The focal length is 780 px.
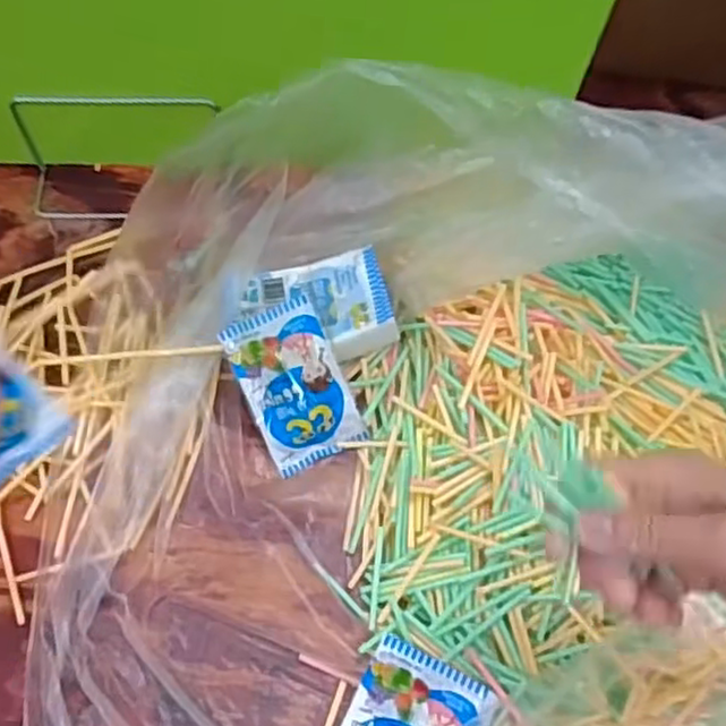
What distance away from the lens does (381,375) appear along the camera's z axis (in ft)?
1.726

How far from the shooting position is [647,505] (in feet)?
1.091

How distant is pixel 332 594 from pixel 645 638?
0.178m

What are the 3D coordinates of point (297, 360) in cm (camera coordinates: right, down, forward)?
(-4.2, -0.1, 49.8)

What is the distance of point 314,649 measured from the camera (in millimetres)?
449

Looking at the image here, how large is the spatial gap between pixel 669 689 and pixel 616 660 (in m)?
0.029

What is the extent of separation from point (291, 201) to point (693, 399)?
0.955 feet

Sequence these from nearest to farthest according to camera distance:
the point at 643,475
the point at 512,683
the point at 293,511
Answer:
the point at 643,475 < the point at 512,683 < the point at 293,511

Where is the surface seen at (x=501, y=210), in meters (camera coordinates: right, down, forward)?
(0.078, -0.087, 0.460)

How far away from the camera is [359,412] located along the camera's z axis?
1.676 feet

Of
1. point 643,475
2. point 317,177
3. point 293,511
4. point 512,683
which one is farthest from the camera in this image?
point 317,177

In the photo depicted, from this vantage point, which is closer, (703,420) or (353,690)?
(353,690)

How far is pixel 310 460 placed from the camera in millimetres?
507

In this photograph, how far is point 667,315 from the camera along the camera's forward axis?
0.563 metres

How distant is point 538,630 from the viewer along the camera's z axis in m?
0.443

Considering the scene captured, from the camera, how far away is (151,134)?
24.05 inches

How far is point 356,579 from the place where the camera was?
18.49 inches

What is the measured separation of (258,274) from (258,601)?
218mm

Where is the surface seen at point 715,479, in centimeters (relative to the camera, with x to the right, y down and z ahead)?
(14.1, 4.7, 32.2)

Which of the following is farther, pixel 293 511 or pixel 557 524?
pixel 293 511

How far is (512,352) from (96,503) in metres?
0.276

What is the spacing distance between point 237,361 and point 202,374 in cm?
2.4
